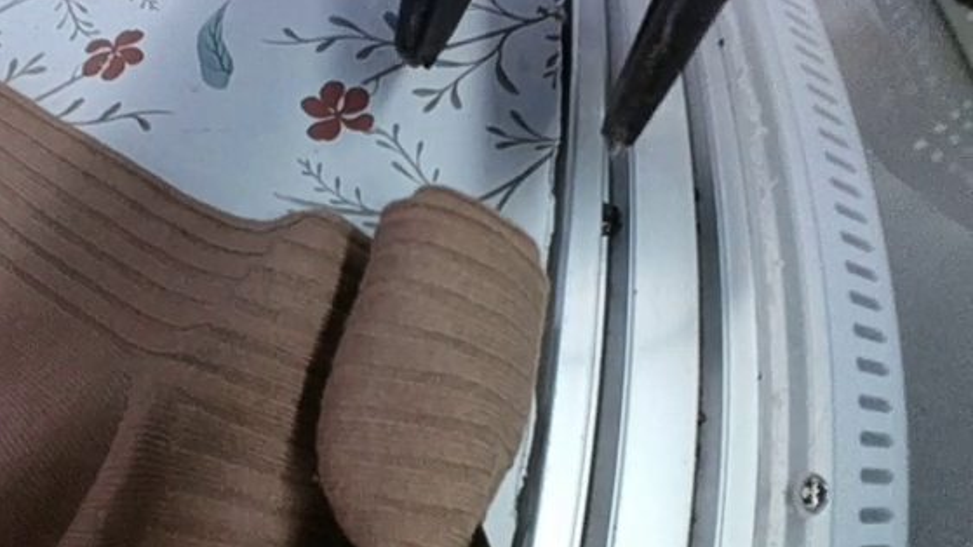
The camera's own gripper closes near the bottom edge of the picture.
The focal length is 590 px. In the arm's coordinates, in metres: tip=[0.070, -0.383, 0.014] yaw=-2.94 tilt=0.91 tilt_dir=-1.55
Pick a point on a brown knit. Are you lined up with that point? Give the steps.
Brown knit: pixel (96, 351)
Going straight down, the gripper lands at: (412, 538)
Error right in the picture ≈ -0.059 m
Error up in the picture ≈ 0.030 m
Picture right, in the arm's axes = (cos(yaw), sin(yaw)) = (cos(-2.94), sin(-2.94)) = (-0.980, -0.200)
Picture up, in the arm's axes = (-sin(yaw), cos(yaw)) = (0.200, -0.980)
Move = error right × picture right + error up × picture up = -0.059 × (-0.980, -0.200) + 0.030 × (0.200, -0.980) = (0.064, -0.018) m
Goal = tip + move = (0.070, -0.383) + (0.064, -0.018) = (0.134, -0.401) m
Length of the move = √(0.064² + (-0.018)²) = 0.066 m
Lined up (within 0.02 m)? 0.066 ≥ 0.02, so no
